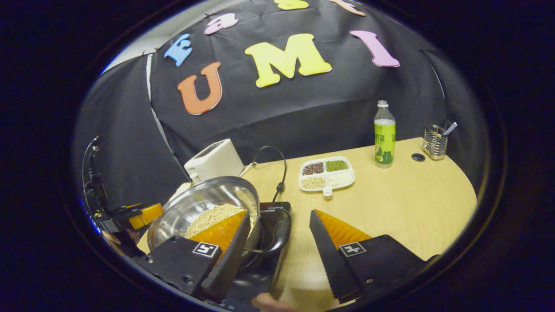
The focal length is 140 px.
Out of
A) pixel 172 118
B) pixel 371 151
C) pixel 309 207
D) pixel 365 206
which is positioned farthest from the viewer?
pixel 172 118

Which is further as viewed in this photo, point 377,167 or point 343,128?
point 343,128

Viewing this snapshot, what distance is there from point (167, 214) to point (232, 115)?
566mm

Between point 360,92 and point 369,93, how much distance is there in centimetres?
4.5

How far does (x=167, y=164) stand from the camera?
64.5 centimetres

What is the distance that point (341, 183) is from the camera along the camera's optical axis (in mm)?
333

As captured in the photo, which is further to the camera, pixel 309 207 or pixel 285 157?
pixel 285 157

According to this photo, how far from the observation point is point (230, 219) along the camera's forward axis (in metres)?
0.12

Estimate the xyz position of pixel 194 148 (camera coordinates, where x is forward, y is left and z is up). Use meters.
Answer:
(0.713, 0.493, 0.072)

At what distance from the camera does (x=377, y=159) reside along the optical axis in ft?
1.12

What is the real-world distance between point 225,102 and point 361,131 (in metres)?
0.68

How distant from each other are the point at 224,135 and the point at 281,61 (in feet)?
1.66

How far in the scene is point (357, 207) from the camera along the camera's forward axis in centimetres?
25.5

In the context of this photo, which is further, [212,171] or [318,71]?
[318,71]

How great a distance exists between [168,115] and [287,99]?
2.367 feet

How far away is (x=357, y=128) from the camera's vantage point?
55.3 centimetres

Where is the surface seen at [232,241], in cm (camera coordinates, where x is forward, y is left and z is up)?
(8.2, 3.4, -6.8)

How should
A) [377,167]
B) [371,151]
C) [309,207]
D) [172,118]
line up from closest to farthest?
[309,207] < [377,167] < [371,151] < [172,118]

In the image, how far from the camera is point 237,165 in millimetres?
566

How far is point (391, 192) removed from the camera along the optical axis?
246mm

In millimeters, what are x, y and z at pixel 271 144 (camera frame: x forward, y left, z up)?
(673, 32, 84)

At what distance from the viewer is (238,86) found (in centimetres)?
56.4

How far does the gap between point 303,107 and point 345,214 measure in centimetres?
50.6
